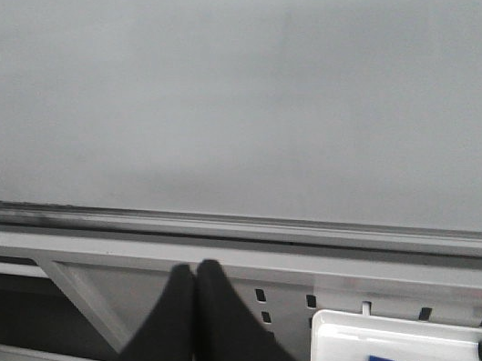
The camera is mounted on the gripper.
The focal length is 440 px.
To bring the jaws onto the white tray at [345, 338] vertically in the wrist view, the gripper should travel seventeen centimetres down.
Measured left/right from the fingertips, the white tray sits twelve centimetres to the right.
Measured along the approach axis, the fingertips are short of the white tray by eighteen centimetres.
